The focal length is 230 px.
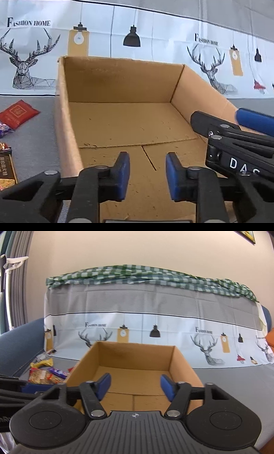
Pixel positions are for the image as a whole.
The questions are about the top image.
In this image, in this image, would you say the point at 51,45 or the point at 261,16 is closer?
the point at 51,45

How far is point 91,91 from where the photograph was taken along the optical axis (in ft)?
1.519

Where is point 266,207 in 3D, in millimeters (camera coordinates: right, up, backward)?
(43, -33, -63)

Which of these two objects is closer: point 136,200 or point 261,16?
point 136,200

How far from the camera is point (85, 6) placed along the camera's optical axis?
604 millimetres

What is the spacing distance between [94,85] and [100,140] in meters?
0.122

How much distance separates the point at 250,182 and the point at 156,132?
36.5 cm

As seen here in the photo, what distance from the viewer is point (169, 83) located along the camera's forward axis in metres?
0.523

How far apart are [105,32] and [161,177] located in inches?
18.47

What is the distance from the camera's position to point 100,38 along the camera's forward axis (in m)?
0.649

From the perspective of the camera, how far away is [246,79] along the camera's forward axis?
861mm

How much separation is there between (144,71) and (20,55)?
1.123ft

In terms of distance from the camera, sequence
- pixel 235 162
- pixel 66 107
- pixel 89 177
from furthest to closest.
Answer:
pixel 66 107
pixel 235 162
pixel 89 177

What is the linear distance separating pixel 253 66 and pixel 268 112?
29.3 centimetres

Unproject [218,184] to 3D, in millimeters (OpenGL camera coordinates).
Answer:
(33, -30, -86)

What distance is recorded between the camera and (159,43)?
72.6cm

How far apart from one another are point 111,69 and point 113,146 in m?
0.155

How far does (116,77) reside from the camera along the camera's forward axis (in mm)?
463

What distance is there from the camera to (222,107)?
41.1 cm

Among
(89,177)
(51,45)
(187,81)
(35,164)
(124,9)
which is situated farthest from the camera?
(124,9)

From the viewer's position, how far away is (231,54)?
85.5 centimetres

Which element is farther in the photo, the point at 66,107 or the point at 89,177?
the point at 66,107

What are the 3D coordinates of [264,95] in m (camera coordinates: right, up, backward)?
(0.520, 0.063, -0.838)
